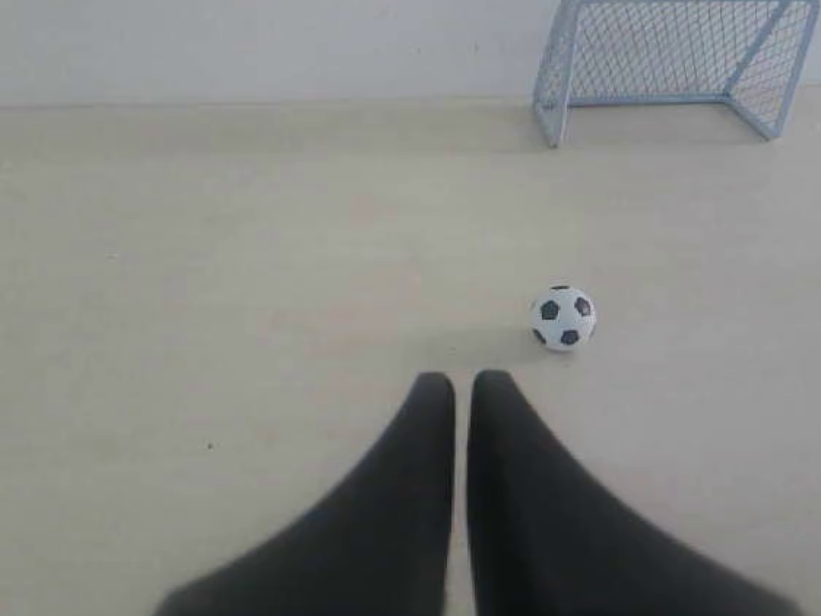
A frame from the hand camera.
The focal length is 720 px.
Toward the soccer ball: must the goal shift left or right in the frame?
Left.
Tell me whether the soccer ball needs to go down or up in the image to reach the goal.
Up.
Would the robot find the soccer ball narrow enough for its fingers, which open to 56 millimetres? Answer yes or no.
Yes.
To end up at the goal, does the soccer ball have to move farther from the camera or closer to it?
Farther.
